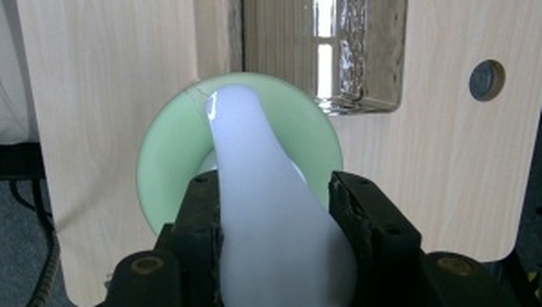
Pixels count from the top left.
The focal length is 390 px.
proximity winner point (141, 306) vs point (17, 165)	point (141, 306)
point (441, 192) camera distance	520mm
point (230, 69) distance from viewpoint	420mm
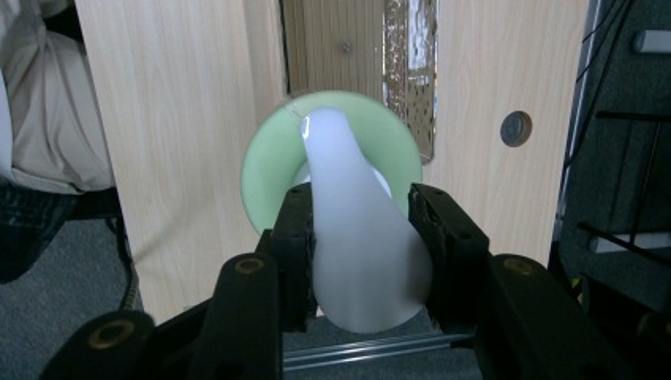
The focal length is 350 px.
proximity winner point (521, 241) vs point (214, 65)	point (214, 65)
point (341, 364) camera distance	1321mm
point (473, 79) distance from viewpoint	443mm
